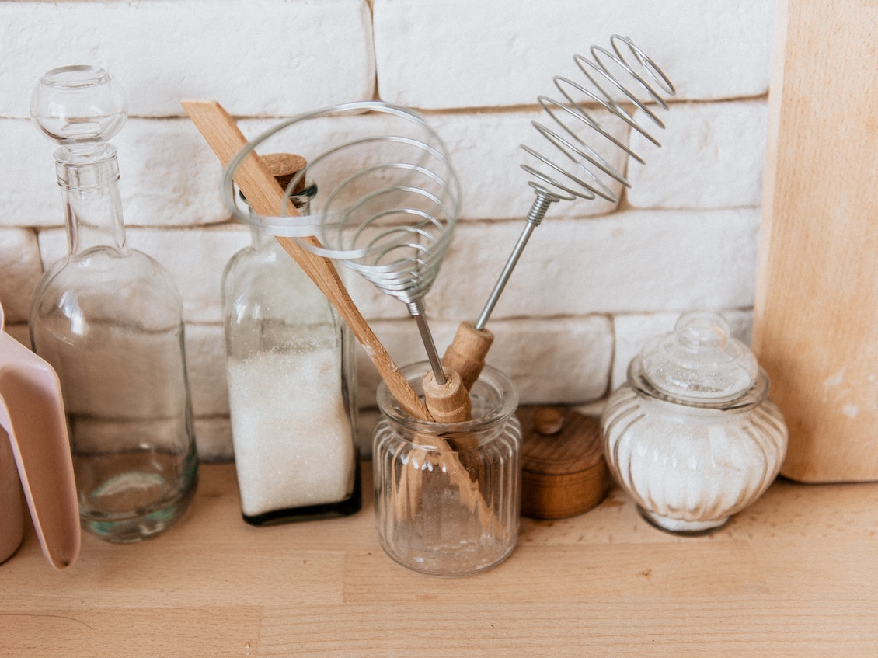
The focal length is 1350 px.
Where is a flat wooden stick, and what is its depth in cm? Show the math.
Pixel: (309, 261)
Endpoints: (196, 99), (426, 419)
Span in pixels = √((426 − 196)² + (419 − 99)²) = 394 px
Real span ≈ 20.2 cm
Depth = focal length × real span ÷ span in pixels = 1350 × 20.2 ÷ 394 = 69.2 cm
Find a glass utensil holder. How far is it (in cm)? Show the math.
Pixel: (449, 482)
Endpoints: (436, 575), (486, 368)
Span in pixels = √((486 − 436)² + (575 − 368)²) = 213 px
Real span ≈ 11.9 cm
Depth = focal length × real span ÷ span in pixels = 1350 × 11.9 ÷ 213 = 75.4 cm
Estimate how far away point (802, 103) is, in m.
0.752
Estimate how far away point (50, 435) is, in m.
0.708
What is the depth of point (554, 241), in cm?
80.5
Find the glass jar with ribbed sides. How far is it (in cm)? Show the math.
Pixel: (693, 429)
Endpoints: (687, 532), (701, 311)
Span in pixels = √((701 − 687)² + (532 − 311)²) = 221 px
Real span ≈ 12.4 cm
Depth = focal length × real span ÷ span in pixels = 1350 × 12.4 ÷ 221 = 75.7 cm
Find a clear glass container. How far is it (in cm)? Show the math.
Pixel: (113, 329)
Endpoints: (68, 70), (144, 535)
Span in pixels = √((144 − 68)² + (535 − 70)²) = 471 px
Real span ≈ 27.0 cm
Depth = focal length × real span ÷ span in pixels = 1350 × 27.0 ÷ 471 = 77.4 cm
